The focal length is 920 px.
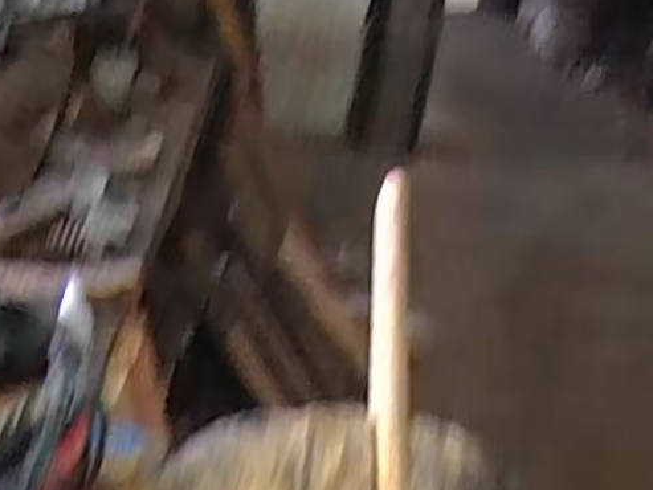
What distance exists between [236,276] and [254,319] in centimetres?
11.0

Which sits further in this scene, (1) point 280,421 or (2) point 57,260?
(2) point 57,260

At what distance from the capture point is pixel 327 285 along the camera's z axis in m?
1.938

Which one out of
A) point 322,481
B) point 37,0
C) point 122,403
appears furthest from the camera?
point 37,0

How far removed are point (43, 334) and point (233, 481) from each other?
0.136m

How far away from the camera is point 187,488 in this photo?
0.514 metres

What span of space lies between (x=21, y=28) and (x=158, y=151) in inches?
10.10

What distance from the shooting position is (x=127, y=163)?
1262 millimetres

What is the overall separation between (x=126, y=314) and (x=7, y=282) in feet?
0.425

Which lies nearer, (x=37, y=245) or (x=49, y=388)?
(x=49, y=388)

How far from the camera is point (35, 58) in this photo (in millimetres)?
1294

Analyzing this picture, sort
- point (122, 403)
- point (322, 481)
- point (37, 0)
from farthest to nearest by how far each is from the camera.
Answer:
point (37, 0) → point (122, 403) → point (322, 481)

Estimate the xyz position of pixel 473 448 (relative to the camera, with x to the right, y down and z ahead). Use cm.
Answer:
(8.6, 12.0, 54.1)

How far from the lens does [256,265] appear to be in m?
1.824

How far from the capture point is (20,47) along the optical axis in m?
1.286

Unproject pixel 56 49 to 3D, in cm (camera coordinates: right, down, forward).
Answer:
(-38.2, -27.6, 129.2)

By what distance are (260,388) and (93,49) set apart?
2.619ft

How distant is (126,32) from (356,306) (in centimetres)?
87.6

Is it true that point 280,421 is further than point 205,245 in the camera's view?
No

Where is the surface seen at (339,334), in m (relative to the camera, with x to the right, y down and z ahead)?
(0.028, 0.195, 1.997)

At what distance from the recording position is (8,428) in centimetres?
42.3

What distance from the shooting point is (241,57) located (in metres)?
1.687

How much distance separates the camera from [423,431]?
53.4 cm
